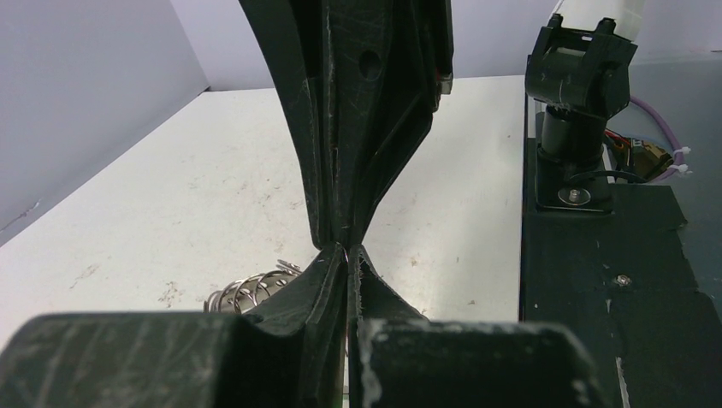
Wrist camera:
What is the distance between the camera and point (515, 274), in centimetres? It's roughly 33.6 centimeters from the lens.
Find the distance between point (712, 270) and the camera. Measure in centimetres. Close to 30.2 centimeters.
Check whether the distance from the camera to point (716, 133) exceeds 100 centimeters. no
How far is point (515, 274) located from point (580, 137), in centimetres? Straight line: 17.3 centimeters.
which of point (500, 310) and point (686, 80) does the camera see from farther away Point (686, 80) sits farther back.
Which object lies further away from the lens, point (629, 109) or point (580, 137)? Farther: point (629, 109)
